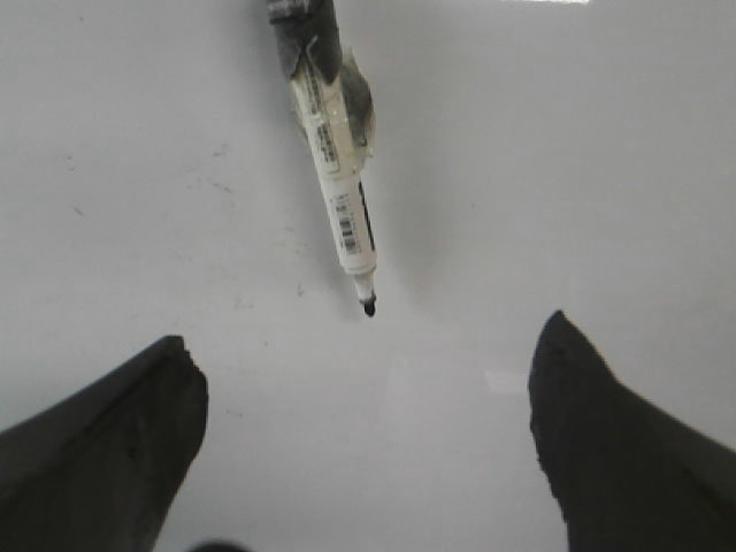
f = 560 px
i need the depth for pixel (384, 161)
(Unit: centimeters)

Approximately 22.0 cm.

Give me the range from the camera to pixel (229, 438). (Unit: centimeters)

Approximately 27.2 cm.

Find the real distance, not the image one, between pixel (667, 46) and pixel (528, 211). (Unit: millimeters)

Approximately 77 mm.

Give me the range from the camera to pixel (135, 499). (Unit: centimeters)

Approximately 8.6 cm.

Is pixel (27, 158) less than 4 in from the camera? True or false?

False.

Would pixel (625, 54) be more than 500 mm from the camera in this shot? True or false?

False.

